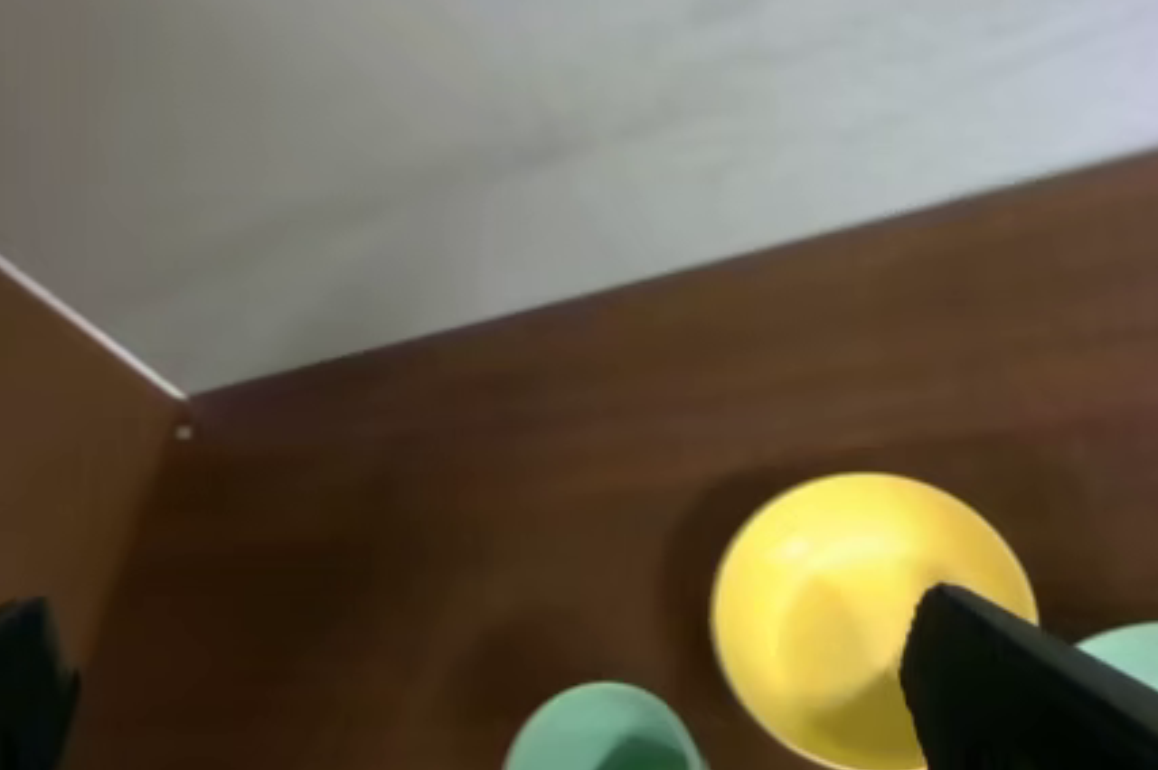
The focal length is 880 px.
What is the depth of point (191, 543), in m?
0.64
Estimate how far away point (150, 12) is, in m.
0.46
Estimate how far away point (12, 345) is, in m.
0.64
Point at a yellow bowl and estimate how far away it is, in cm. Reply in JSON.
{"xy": [847, 546], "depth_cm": 39.8}
